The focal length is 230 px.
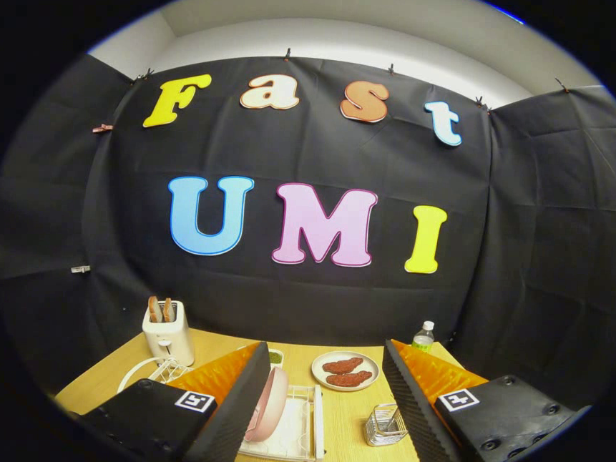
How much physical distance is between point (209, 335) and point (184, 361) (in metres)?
0.246

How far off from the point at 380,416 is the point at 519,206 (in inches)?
41.10

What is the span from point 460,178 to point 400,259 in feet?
1.672

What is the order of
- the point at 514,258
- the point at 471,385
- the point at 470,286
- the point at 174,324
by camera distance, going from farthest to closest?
the point at 470,286 > the point at 514,258 > the point at 174,324 > the point at 471,385

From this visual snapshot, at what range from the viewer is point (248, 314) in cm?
76.3

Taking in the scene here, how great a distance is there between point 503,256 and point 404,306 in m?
0.525

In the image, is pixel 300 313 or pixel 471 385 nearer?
pixel 471 385

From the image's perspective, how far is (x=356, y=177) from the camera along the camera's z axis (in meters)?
0.806

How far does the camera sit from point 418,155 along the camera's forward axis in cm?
83.1

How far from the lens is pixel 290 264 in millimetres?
780

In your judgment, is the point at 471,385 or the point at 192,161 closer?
the point at 471,385

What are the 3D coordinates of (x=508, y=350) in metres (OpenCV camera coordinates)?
(0.816, 0.551, 0.564)

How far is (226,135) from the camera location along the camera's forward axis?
2.447ft

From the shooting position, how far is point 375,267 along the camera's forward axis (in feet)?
2.668

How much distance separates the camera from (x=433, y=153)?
32.92 inches

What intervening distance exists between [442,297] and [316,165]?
0.804 m

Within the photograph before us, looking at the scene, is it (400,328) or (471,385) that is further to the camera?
(400,328)

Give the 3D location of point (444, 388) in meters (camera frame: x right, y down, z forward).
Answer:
(0.055, 0.074, 0.062)

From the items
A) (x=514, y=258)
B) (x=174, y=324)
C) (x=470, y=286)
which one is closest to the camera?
(x=174, y=324)

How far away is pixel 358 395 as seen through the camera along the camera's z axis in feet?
1.429

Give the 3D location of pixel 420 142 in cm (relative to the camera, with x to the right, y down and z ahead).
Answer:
(45.2, -43.4, 83.1)

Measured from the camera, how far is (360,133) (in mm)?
809

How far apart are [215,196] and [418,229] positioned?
75.3 cm
